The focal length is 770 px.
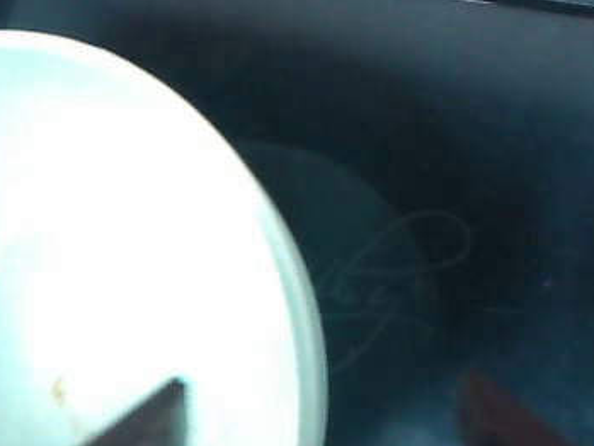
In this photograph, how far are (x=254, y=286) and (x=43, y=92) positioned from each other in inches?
2.08

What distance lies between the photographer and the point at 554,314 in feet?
0.49

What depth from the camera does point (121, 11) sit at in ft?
0.61

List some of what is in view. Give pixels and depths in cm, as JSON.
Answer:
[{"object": "glossy black tray", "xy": [577, 148], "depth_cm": 15.2}, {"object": "bowl", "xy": [17, 322], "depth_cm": 17.5}]

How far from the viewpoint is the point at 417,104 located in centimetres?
16.3

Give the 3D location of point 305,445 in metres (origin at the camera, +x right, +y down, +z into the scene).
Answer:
(0.001, 0.036, 0.124)

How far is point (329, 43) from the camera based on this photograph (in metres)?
0.17

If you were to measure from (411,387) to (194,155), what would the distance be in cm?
7.0

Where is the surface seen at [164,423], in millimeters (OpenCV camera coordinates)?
(-18, 27, 106)

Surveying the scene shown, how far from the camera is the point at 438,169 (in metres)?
0.16

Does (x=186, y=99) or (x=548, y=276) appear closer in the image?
(x=548, y=276)

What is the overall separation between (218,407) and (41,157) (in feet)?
0.21

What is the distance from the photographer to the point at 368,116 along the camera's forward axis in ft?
0.54

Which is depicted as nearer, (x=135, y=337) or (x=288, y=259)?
(x=288, y=259)

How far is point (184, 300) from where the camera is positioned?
0.16 metres

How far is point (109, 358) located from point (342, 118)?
0.241ft

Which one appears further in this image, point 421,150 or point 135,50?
point 135,50

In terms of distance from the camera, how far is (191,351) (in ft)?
0.53
